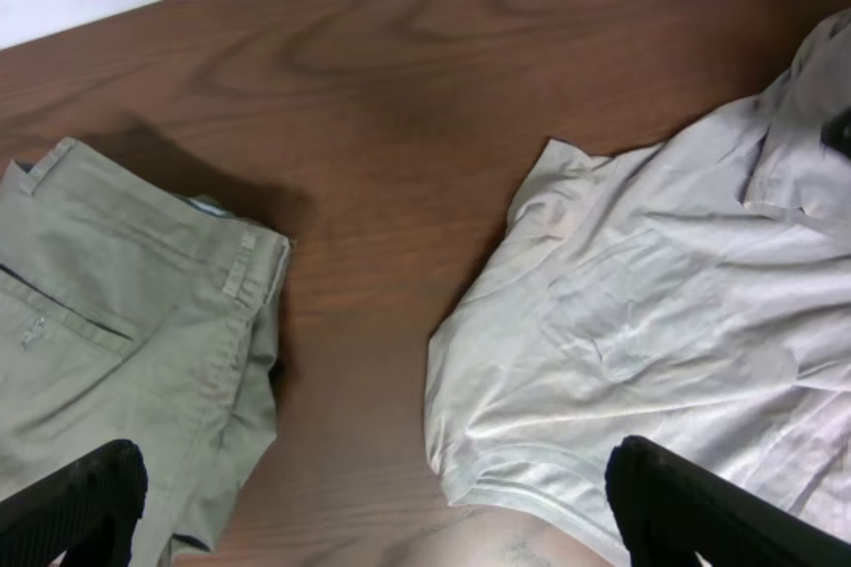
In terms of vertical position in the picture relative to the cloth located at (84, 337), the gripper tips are further down.
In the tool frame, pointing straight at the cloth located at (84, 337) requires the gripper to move down.
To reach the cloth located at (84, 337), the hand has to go left.
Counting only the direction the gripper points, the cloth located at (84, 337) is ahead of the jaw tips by 21.6 cm.
